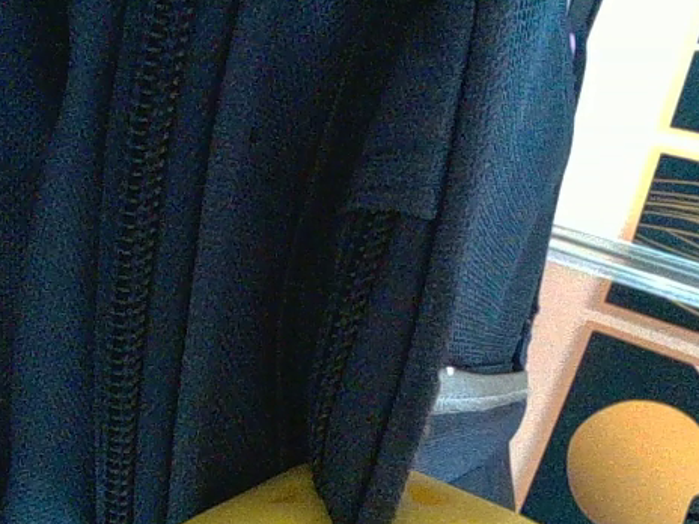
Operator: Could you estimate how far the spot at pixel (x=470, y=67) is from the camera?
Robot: 0.066m.
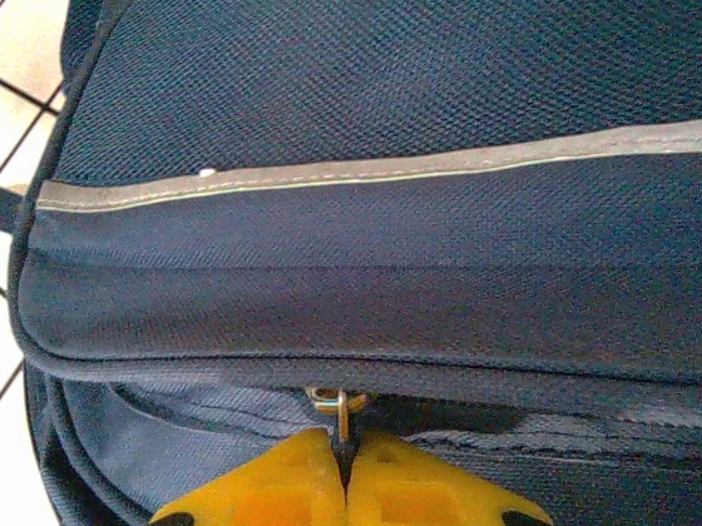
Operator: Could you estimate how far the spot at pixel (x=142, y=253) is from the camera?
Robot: 0.129m.
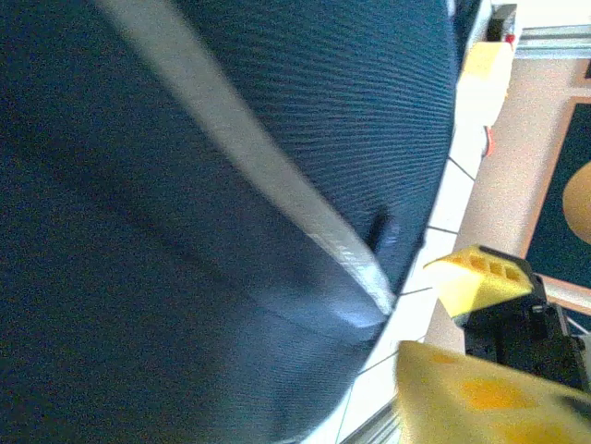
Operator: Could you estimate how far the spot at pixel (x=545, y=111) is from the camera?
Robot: 0.661m.
